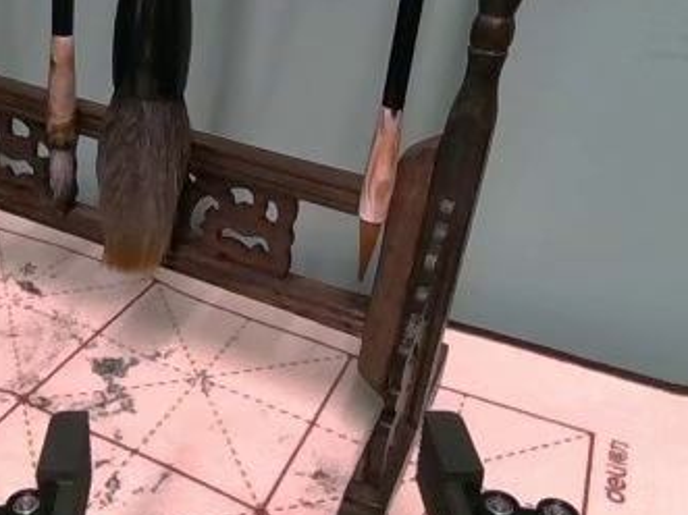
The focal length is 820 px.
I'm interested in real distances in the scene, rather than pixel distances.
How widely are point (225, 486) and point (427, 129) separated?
7.12 inches

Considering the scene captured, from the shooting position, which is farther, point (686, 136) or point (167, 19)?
point (686, 136)

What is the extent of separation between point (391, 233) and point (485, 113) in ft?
0.159

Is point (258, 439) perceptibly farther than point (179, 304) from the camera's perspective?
No

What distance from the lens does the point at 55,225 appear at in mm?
329

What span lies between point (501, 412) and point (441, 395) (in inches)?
0.95

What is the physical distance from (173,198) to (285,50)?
129 millimetres

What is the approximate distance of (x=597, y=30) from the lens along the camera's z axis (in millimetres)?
340

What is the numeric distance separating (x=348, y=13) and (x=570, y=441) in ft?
0.656

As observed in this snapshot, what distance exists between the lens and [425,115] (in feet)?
1.230

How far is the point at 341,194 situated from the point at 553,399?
0.483ft

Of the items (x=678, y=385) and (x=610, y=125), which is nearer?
(x=610, y=125)

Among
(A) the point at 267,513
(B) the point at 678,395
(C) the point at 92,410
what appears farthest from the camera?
(B) the point at 678,395

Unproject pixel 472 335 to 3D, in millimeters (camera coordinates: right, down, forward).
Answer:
(57, 35, 394)

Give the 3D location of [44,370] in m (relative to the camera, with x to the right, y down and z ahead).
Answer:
(-0.122, 0.046, 0.324)

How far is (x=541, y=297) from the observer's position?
1.301 feet

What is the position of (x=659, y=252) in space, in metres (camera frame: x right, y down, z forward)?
(0.133, -0.003, 0.374)

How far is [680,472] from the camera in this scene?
334 mm

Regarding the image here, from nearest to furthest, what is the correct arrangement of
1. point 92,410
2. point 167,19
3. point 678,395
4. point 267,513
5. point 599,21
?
point 167,19
point 267,513
point 92,410
point 599,21
point 678,395

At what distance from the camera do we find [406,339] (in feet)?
0.887

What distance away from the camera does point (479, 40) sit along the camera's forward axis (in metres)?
0.239

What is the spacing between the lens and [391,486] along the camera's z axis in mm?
279

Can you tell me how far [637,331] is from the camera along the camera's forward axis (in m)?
0.392
